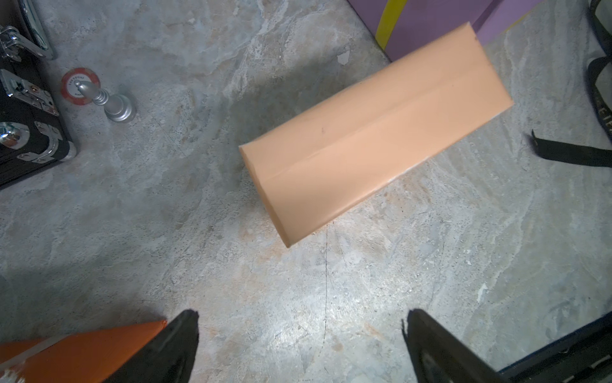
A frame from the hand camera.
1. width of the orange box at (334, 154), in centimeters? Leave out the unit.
6
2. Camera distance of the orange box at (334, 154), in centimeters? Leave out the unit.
13
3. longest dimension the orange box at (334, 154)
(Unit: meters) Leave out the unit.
0.16
